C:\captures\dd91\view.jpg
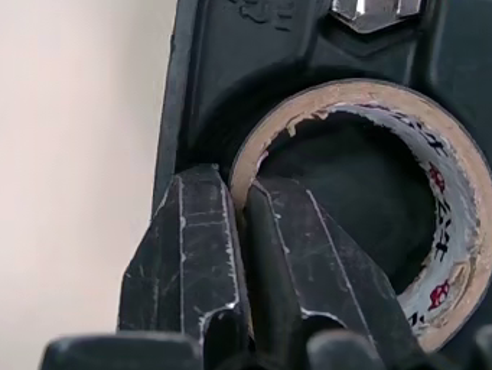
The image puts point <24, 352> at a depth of 5.2 inches.
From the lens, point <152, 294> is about 2.6 inches away.
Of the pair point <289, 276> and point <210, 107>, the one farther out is point <210, 107>.
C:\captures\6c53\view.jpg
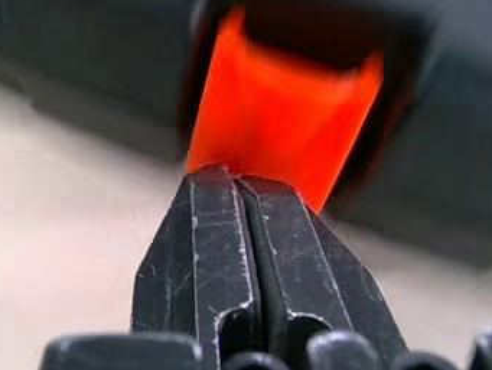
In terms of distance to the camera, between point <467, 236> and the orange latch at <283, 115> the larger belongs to point <467, 236>.
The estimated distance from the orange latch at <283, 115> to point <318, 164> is 0.5 inches.
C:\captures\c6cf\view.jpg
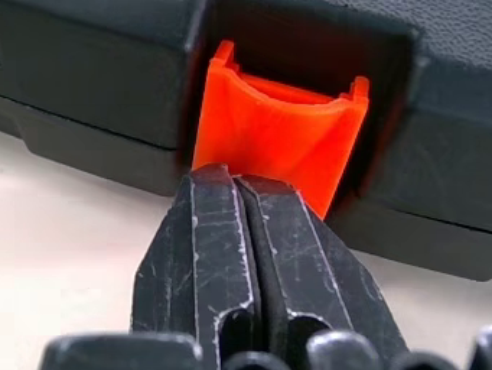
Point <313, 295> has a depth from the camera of 2.5 inches.
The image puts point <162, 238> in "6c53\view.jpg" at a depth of 3.0 inches.
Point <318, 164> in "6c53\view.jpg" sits 3.8 inches from the camera.
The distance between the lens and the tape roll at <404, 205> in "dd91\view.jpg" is 4.5 inches.
